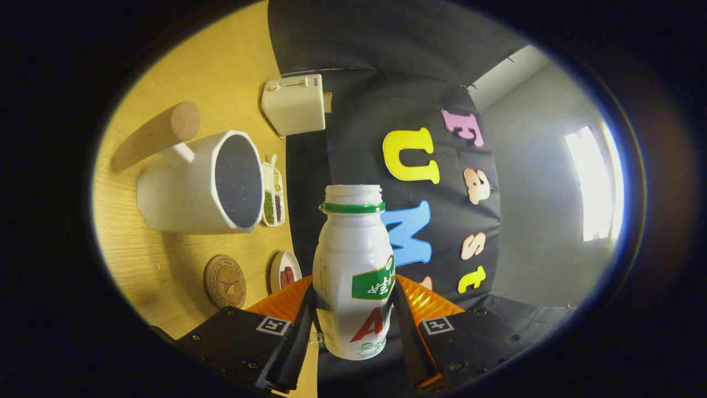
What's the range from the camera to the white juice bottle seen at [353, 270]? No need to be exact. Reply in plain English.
The white juice bottle seen at [353, 270] sits about 10 cm away.

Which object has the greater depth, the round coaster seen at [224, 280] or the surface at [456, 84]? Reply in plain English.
The surface at [456, 84] is further.

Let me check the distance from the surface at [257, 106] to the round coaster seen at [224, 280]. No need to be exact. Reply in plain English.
Somewhere around 44 cm.

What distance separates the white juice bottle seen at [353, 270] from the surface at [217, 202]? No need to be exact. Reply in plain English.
Looks like 9 cm.

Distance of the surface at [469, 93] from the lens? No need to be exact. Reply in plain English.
I'd say 101 cm.

